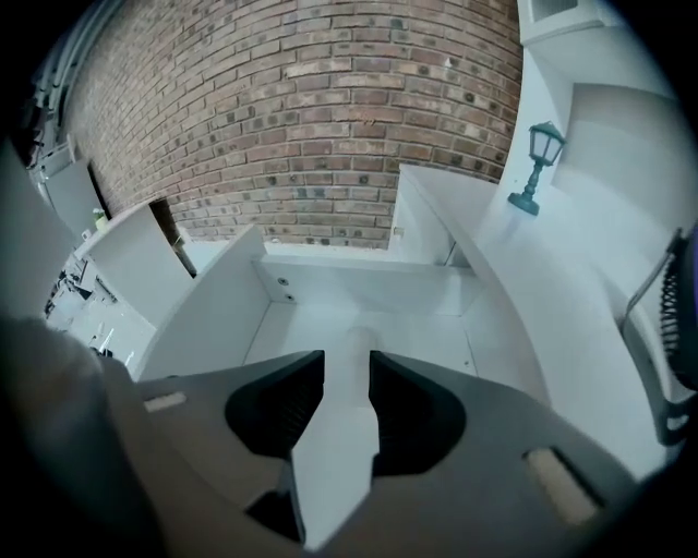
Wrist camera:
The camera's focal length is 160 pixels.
Operator: Is the camera more than 7 centimeters away from point (477, 226)?
A: Yes
B: No
Robot: A
Operator: Compute the norm of the vector from point (290, 234) to the drawer at (328, 287).
A: 102 centimeters
B: 49 centimeters
C: 34 centimeters
D: 71 centimeters
Robot: D
Operator: I want to know how far the drawer at (328, 287) is from the camera.
A: 78 centimeters
B: 38 centimeters
C: 19 centimeters
Robot: C
Operator: From the camera, how far is point (429, 141)?
A: 46 centimeters
B: 71 centimeters
C: 29 centimeters
Robot: A
Operator: Say how far point (375, 229) is from point (339, 254).
A: 6 centimeters
B: 11 centimeters
C: 23 centimeters
D: 45 centimeters
Robot: C
Operator: From the camera, how far is point (290, 234)?
A: 46 centimeters
B: 240 centimeters
C: 80 centimeters
D: 139 centimeters
Robot: C
Operator: From the camera, how far is point (349, 160)?
A: 25 centimeters
B: 54 centimeters
Robot: B
Operator: what is distance of point (339, 254) to the camera
A: 9 centimeters
B: 40 centimeters
C: 19 centimeters
D: 84 centimeters
Robot: D
